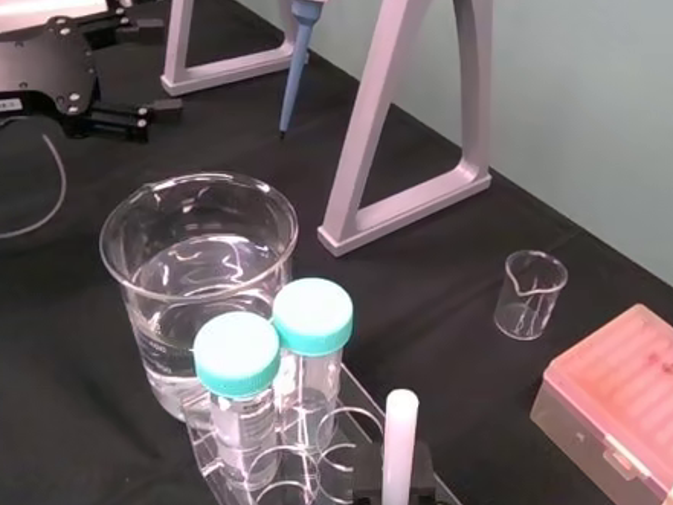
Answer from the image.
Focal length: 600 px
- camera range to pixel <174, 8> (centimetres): 57.4
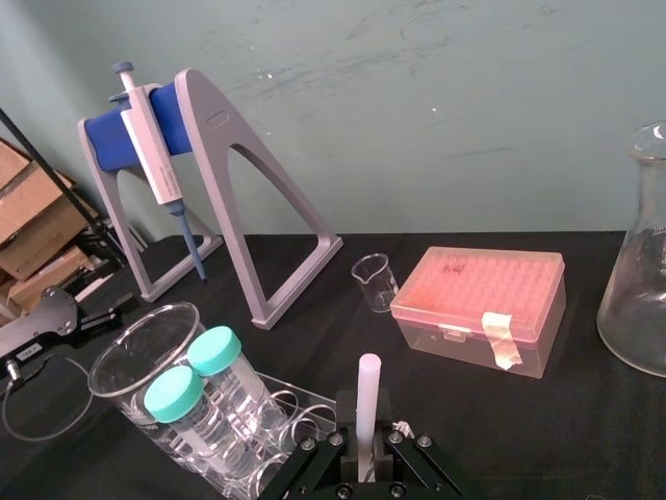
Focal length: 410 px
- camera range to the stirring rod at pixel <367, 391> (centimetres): 14.6
